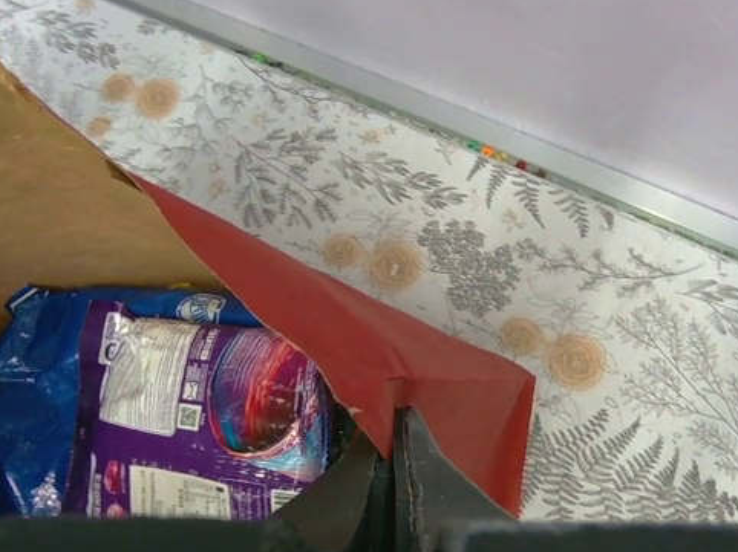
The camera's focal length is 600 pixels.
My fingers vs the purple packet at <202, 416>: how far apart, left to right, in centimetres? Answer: 9.2 cm left
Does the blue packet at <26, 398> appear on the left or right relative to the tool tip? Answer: left
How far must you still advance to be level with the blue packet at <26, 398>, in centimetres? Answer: roughly 10.4 cm
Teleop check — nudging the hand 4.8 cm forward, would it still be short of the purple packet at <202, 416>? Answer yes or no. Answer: yes
